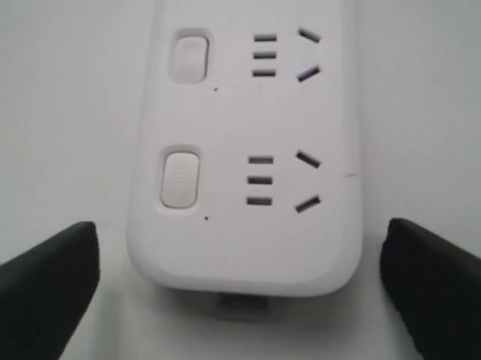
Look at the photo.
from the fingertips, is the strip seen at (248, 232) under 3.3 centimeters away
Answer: yes
